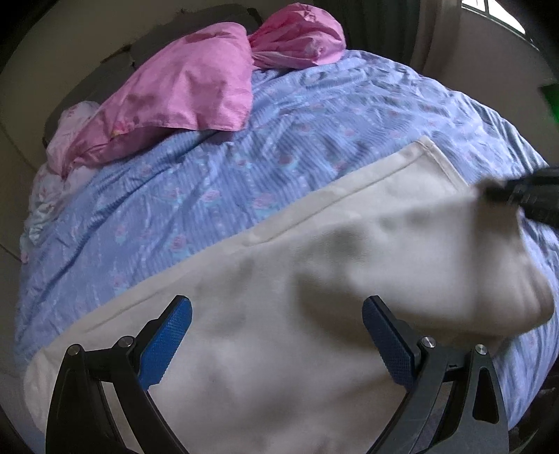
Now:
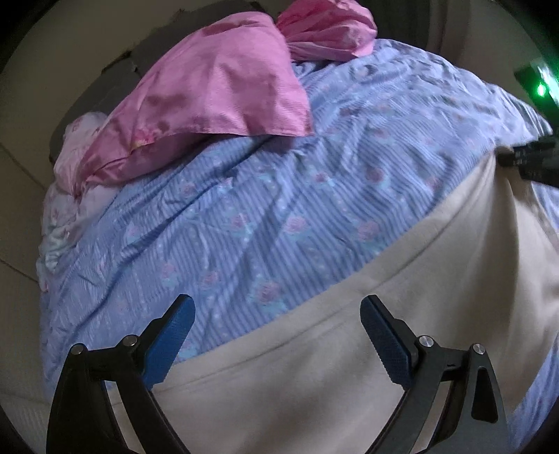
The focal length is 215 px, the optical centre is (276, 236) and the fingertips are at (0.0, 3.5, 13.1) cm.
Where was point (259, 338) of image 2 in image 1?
[168, 275]
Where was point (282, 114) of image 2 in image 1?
[224, 113]
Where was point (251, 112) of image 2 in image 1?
[202, 111]
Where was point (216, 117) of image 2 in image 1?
[175, 115]
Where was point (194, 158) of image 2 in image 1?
[155, 146]
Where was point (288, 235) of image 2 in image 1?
[203, 202]
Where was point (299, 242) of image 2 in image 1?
[209, 207]
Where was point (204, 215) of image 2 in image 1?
[152, 188]
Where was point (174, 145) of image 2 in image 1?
[143, 136]
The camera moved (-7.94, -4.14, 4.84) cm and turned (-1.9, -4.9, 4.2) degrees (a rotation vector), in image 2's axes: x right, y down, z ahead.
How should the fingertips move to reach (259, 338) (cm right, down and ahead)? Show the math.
Match in image 1: (168, 275)
Lens distortion: too large to triangulate
Estimated depth ≈ 16.1 cm
Right of the camera ≈ -1.4 cm
Down from the camera ≈ 8.3 cm
From the fingertips = (right, down, depth) - fingertips = (-1.4, 8.3, 16.1) - (0.0, 3.5, 13.1) = (-1.4, 4.8, 3.0) cm
Between the fingers? no
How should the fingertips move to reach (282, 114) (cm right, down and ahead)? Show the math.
Match in image 1: (224, 113)
Lens distortion: too large to triangulate
Estimated depth ≈ 24.1 cm
Right of the camera ≈ 0.8 cm
Down from the camera ≈ -15.6 cm
From the fingertips = (right, down, depth) - fingertips = (0.8, -15.6, 24.1) - (0.0, 3.5, 13.1) = (0.8, -19.1, 11.0) cm
Between the fingers? no
